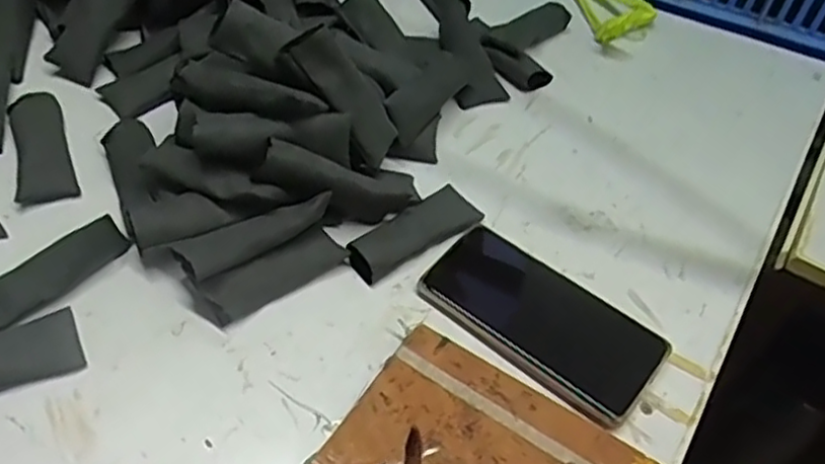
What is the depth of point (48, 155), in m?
0.54
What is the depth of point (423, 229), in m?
0.50
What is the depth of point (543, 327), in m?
0.48
